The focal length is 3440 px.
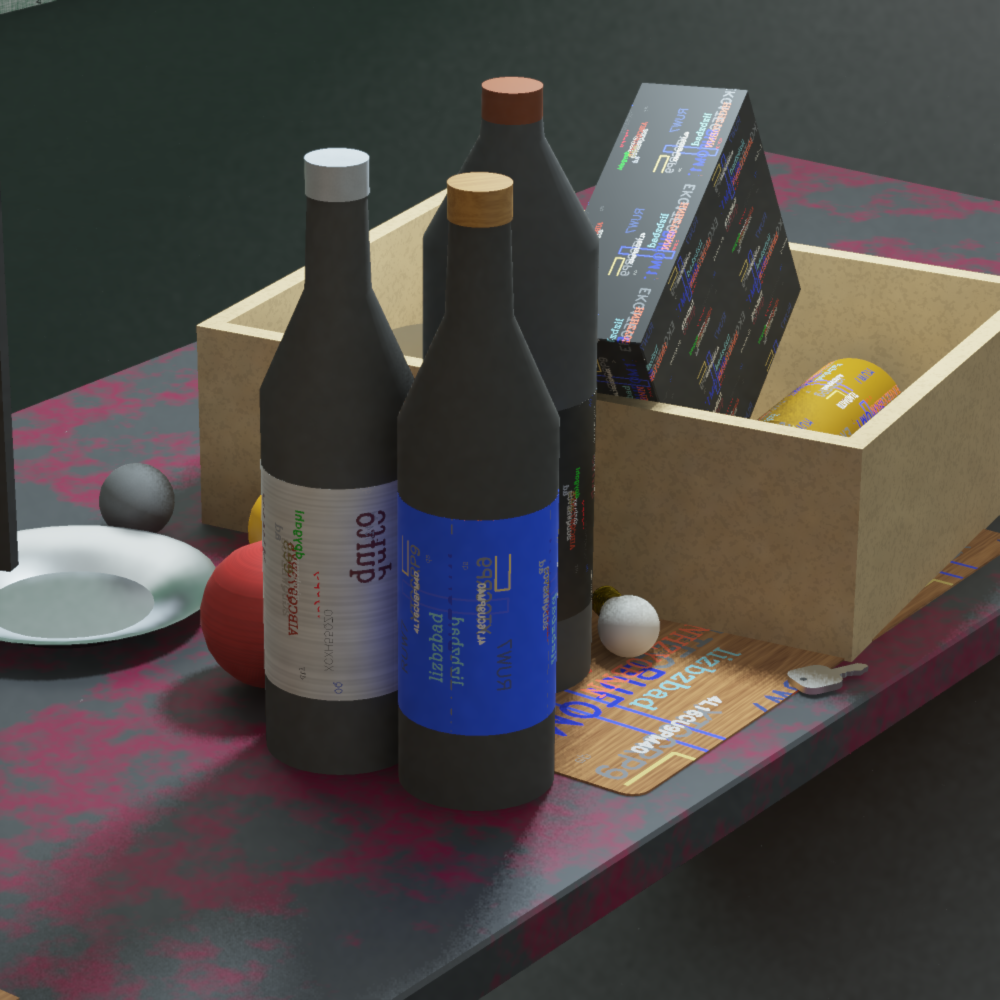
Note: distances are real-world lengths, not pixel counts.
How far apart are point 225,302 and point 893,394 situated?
252.2cm

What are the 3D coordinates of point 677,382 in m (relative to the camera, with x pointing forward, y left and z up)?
(1.841, -0.095, 0.063)

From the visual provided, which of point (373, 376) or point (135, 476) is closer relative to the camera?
point (373, 376)

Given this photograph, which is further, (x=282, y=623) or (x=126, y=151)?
(x=126, y=151)

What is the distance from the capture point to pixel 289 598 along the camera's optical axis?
1648mm

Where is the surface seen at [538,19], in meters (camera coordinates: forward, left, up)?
(5.865, -0.066, 0.820)

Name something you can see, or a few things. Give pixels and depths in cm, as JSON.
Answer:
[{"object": "ball", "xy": [137, 498], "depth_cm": 192.5}, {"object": "bulb", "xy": [625, 622], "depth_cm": 178.5}]

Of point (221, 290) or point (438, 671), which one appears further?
point (221, 290)

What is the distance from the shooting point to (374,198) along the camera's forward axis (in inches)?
193.03

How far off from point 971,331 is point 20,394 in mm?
2291

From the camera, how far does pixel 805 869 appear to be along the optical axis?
10.013ft

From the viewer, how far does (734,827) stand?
1684mm

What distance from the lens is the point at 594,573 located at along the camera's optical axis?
1.860 m

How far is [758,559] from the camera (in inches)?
71.23

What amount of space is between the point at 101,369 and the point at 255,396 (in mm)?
2340

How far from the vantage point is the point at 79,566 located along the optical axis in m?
1.899

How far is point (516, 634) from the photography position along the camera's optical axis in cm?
161.1

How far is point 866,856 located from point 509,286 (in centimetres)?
159.2
